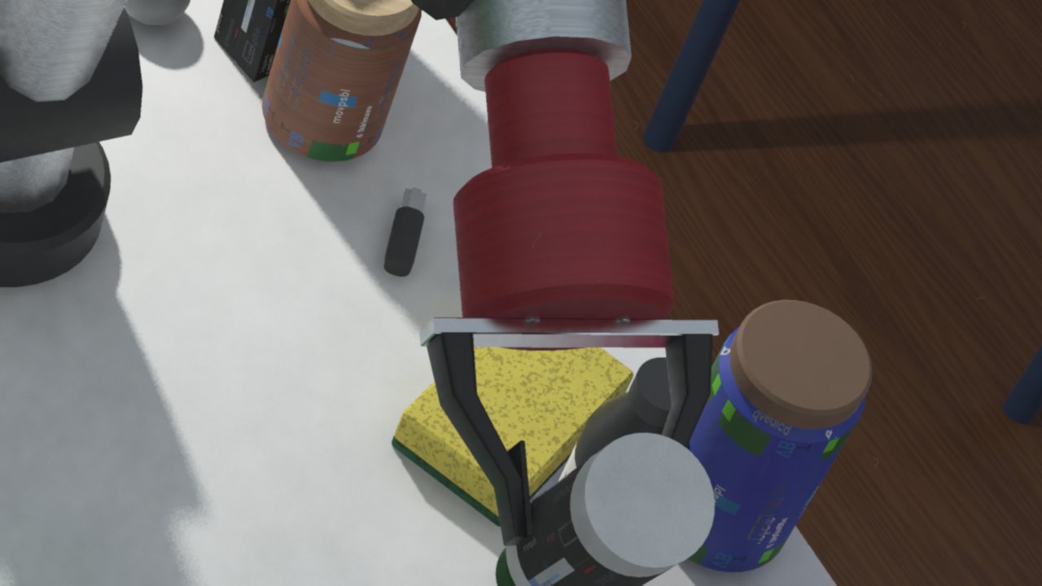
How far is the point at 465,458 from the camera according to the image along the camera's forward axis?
4.918ft

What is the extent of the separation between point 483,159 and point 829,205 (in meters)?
0.993

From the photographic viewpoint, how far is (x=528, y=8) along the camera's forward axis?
3.590 feet

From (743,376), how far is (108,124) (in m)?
0.327

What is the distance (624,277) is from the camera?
106.4cm

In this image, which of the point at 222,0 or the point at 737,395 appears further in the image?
the point at 222,0

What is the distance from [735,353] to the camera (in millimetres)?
1440

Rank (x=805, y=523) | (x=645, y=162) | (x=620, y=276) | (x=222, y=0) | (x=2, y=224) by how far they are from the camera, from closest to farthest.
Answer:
(x=620, y=276), (x=2, y=224), (x=222, y=0), (x=805, y=523), (x=645, y=162)

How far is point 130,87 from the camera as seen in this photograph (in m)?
1.460

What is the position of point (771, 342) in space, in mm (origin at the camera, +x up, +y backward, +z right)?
(-23, -1444, 118)

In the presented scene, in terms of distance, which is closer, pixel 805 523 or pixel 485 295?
pixel 485 295

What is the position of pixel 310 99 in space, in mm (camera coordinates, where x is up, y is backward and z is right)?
(100, -1587, -109)

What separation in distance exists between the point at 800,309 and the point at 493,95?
1.284 feet

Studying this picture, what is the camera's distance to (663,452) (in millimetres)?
1022

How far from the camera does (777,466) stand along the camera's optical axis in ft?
4.768

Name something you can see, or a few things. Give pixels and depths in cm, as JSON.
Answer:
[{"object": "bottle", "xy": [615, 518], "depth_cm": 100.9}]

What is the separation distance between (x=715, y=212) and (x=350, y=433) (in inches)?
42.68

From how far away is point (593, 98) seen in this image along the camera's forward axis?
1.099 m
